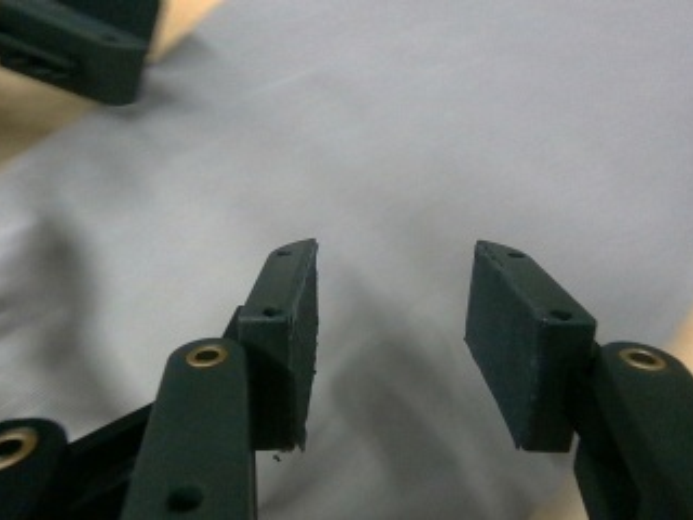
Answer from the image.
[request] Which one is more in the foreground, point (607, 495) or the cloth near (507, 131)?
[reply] Point (607, 495).
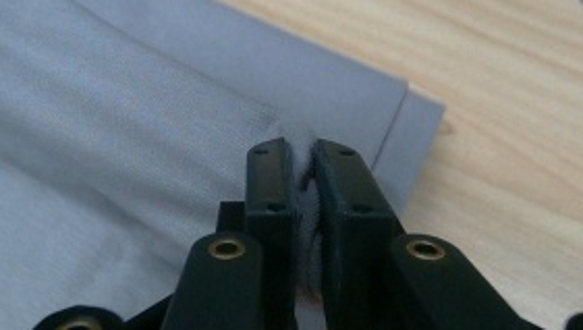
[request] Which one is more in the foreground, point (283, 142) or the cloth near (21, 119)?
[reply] Point (283, 142).
